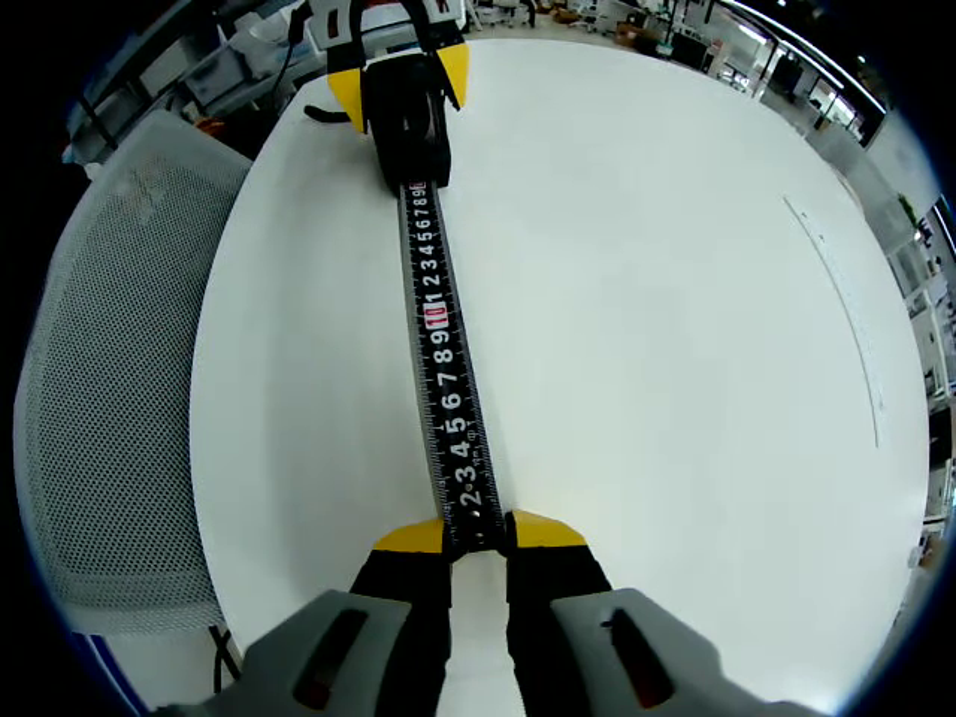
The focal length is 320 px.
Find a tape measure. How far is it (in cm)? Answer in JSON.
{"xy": [453, 426], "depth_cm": 12.3}
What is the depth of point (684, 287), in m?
0.15
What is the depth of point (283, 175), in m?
0.20
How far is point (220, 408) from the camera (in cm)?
14.2
